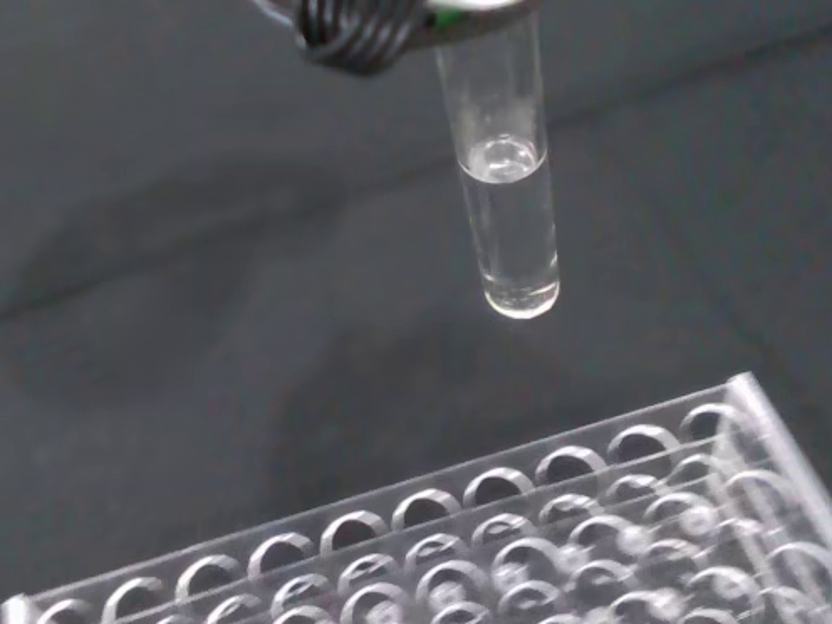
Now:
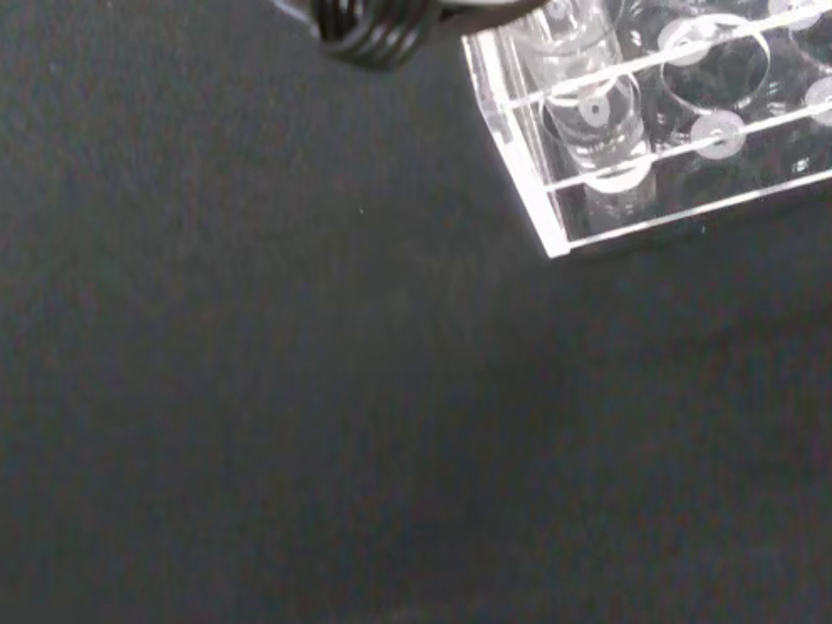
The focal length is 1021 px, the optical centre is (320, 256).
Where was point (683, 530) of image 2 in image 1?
out of view
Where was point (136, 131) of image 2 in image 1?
out of view
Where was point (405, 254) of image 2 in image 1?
out of view
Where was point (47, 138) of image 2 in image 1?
out of view
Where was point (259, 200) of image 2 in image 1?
out of view
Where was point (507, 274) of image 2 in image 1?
out of view
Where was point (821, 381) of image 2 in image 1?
out of view
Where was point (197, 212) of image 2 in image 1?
out of view
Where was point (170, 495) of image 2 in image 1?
out of view
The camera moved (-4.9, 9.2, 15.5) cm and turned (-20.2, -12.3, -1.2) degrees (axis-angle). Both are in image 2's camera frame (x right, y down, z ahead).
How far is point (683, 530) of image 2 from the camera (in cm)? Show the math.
Same point in image 1: out of view, so can't triangulate
Depth: about 24.6 cm
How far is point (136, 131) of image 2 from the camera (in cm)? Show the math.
Same point in image 1: out of view, so can't triangulate
Depth: about 32.3 cm
